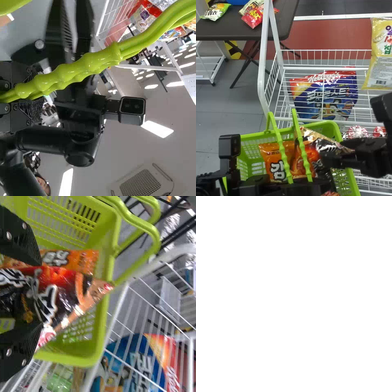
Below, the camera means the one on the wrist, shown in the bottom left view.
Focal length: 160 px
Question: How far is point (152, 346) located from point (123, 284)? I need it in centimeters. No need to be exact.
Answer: 17 centimeters

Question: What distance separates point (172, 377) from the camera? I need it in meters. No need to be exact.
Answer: 0.37 meters

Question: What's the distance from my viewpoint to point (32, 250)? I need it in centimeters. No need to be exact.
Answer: 14 centimeters

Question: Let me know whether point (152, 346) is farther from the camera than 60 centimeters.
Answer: no

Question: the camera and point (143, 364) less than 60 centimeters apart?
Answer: yes

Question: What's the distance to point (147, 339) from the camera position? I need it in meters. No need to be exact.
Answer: 0.40 meters

